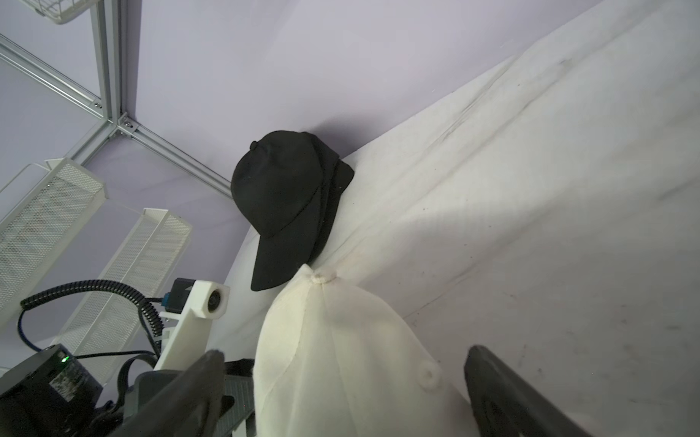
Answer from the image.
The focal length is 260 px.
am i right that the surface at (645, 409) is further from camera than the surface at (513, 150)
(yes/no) no
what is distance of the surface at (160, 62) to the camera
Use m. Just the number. 0.438
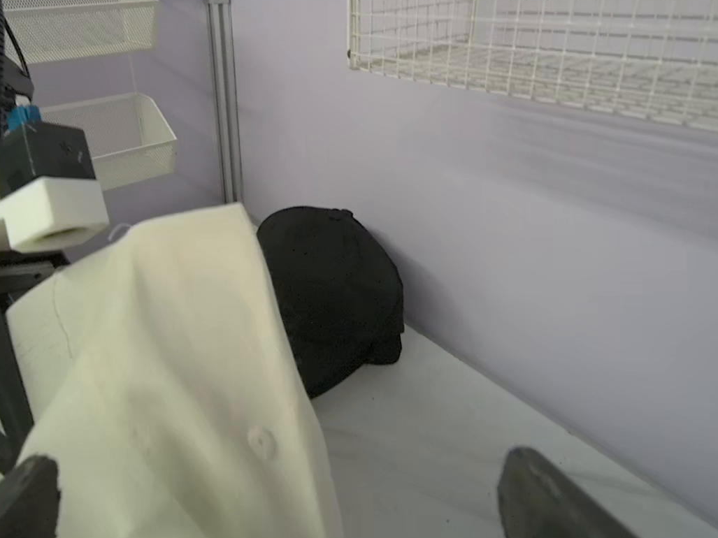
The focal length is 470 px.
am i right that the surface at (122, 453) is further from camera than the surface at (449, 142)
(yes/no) no
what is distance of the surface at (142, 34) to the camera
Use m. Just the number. 0.541
